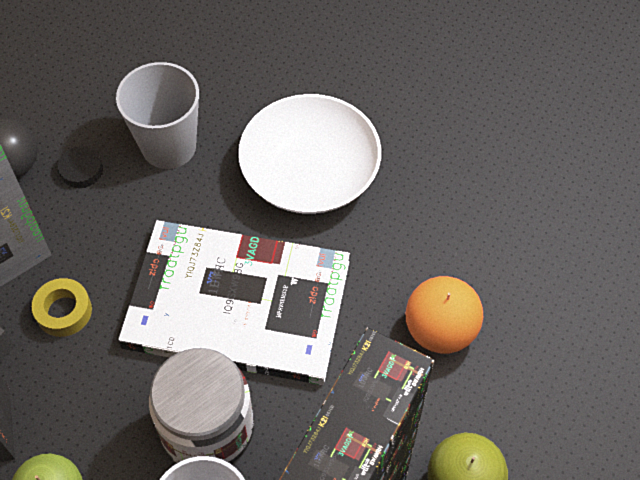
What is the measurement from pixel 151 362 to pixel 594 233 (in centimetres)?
47.2

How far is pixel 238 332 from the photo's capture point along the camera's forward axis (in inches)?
39.53

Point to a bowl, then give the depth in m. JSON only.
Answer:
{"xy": [309, 153], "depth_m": 1.126}

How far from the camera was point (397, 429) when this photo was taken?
2.255 feet

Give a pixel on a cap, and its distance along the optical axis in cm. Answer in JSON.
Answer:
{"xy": [80, 167], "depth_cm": 110.7}

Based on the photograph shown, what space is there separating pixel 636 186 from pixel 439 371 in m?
0.308

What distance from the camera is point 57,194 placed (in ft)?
3.625

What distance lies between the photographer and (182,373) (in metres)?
0.900

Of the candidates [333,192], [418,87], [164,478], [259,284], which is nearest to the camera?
[164,478]

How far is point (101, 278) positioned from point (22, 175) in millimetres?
147

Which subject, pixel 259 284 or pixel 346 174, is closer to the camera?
pixel 259 284

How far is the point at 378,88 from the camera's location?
3.856 ft

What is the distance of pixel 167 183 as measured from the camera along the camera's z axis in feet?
3.647

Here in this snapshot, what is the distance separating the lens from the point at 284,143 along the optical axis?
3.706 ft

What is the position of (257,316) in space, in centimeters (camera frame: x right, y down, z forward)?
(-6.1, 7.5, 101.3)

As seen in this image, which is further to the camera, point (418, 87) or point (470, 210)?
point (418, 87)

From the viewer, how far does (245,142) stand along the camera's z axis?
3.592 feet

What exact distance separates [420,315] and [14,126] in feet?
1.519

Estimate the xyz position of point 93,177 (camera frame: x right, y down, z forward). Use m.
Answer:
(-0.241, -0.066, 1.104)
